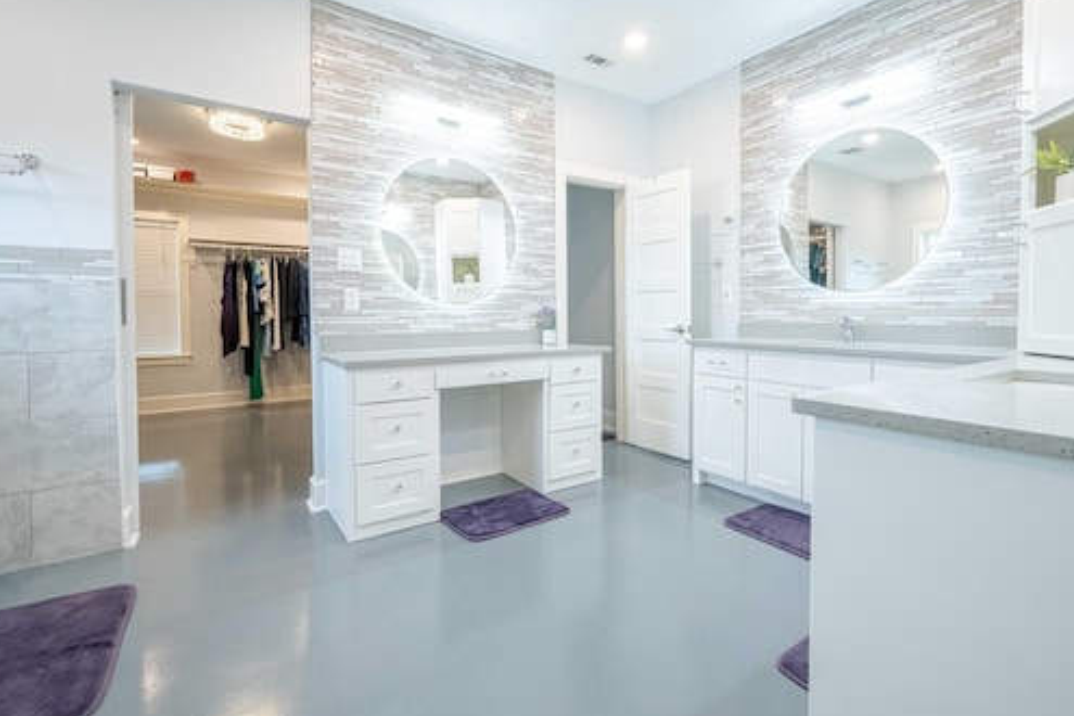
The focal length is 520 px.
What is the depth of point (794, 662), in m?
1.59
